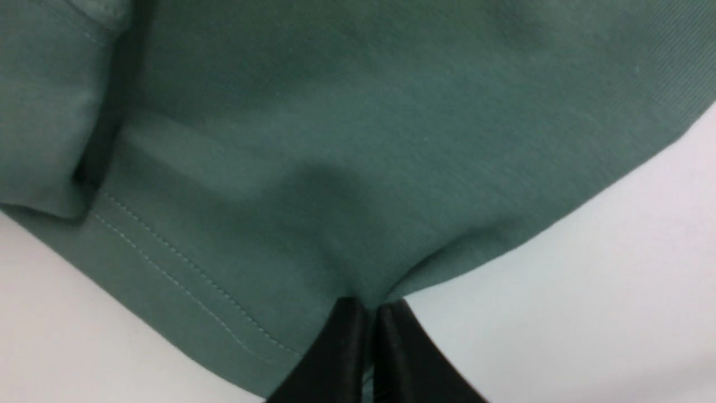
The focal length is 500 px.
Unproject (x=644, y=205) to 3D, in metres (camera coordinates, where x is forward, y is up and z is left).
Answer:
(0.124, 0.001, -0.069)

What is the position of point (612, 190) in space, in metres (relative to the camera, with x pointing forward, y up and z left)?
(0.124, 0.004, -0.061)

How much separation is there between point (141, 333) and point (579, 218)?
0.139 m

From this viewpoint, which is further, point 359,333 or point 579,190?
point 579,190

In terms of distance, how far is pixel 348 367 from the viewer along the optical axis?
8.5cm

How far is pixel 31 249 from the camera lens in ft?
0.508

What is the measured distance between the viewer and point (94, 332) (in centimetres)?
17.0

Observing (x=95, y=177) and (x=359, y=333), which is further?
(x=95, y=177)

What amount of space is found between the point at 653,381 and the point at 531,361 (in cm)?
3.6

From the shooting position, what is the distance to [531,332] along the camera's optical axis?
5.81 inches

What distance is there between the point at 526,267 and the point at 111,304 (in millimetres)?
128

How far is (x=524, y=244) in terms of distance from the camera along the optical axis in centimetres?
13.3

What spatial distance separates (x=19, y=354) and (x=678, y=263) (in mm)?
213

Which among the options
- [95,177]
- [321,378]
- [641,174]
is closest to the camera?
[321,378]

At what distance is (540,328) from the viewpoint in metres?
0.146

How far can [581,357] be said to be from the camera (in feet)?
0.492

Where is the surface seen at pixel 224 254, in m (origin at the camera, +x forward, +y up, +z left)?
(0.144, -0.013, 0.039)

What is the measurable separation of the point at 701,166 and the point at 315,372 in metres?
0.100

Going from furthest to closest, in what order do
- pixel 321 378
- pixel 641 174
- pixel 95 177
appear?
pixel 95 177
pixel 641 174
pixel 321 378

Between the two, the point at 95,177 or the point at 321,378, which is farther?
the point at 95,177

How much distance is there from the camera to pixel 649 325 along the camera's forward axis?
142mm

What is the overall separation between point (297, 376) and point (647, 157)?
0.094m

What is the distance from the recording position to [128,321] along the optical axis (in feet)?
0.545
